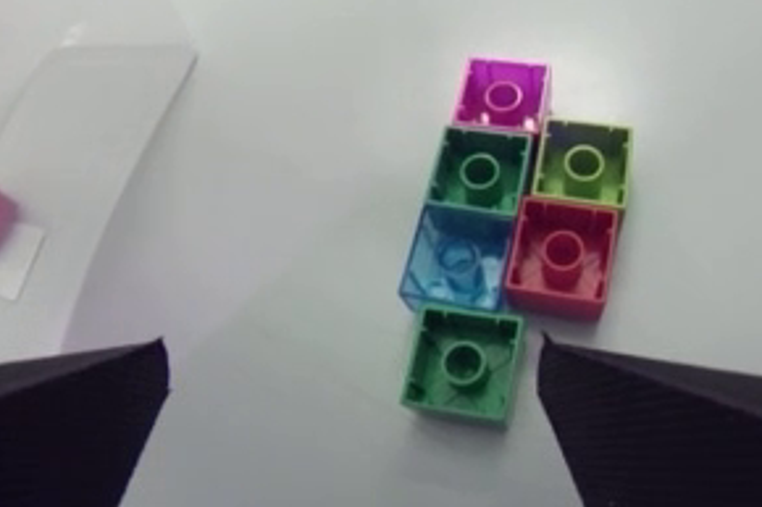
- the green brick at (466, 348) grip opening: 3.3 cm.
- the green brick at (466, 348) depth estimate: 17.2 cm.
